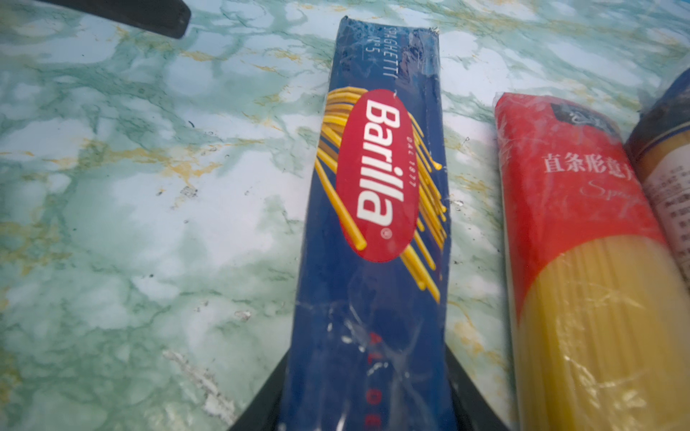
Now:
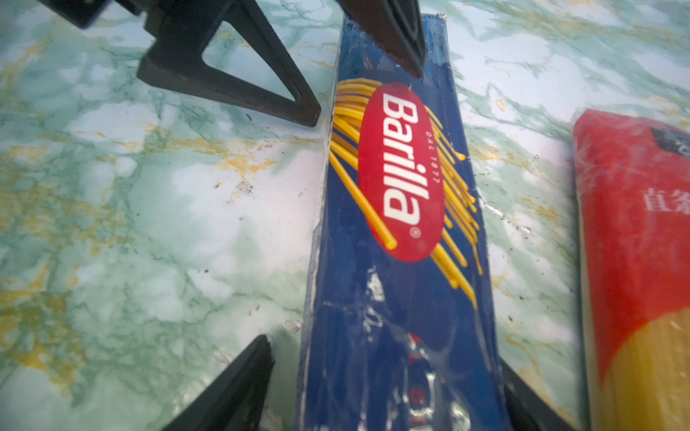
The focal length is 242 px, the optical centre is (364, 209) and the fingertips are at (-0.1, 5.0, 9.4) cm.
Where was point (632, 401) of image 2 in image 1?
[538, 331]
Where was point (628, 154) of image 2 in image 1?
[533, 127]
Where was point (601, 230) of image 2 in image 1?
[515, 194]
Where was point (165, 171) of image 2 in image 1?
[103, 184]
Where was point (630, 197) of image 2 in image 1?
[534, 163]
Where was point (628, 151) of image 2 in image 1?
[534, 124]
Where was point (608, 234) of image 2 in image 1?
[520, 196]
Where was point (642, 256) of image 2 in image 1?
[543, 210]
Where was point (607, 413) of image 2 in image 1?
[522, 346]
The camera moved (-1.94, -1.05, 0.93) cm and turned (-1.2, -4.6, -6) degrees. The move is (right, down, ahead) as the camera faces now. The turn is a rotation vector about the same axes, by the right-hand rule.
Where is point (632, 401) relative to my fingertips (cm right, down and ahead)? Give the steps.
In image 1: (538, 331)
Lens distortion: small
Corrected for the turn = (538, 331) rotated by (1.2, 4.6, 6) degrees = (552, 351)
Parallax in x = 552 − 632 = -80 px
Pixels from centre = 552 − 364 = 188 px
Depth = (focal length × move right − pixels from centre × move ahead) ÷ parallax = (242 × (-1.94) − 188 × 0.93) ÷ (-80) = (-469.48 − 174.84) ÷ (-80) = -644.32 ÷ (-80) = 8.1 cm
Right of the camera ≈ 9.1 cm
Down from the camera ≈ 6.1 cm
Offset = (right, down, depth) − fingertips = (9.1, 6.1, 8.1) − (-0.1, 5.0, 9.4) = (9.2, 1.1, -1.3) cm
Between the fingers? no
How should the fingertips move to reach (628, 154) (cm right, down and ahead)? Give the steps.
In image 1: (533, 127)
Lens distortion: small
Corrected for the turn = (533, 127) rotated by (1.2, 4.6, 6) degrees = (574, 136)
Parallax in x = 574 − 628 = -54 px
Pixels from centre = 574 − 364 = 210 px
Depth = (focal length × move right − pixels from centre × move ahead) ÷ parallax = (242 × (-1.94) − 210 × 0.93) ÷ (-54) = (-469.48 − 195.3) ÷ (-54) = -664.78 ÷ (-54) = 12.3 cm
Right of the camera ≈ 13.5 cm
Down from the camera ≈ -2.6 cm
Offset = (right, down, depth) − fingertips = (13.5, -2.6, 12.3) − (-0.1, 5.0, 9.4) = (13.6, -7.6, 2.9) cm
Between the fingers? no
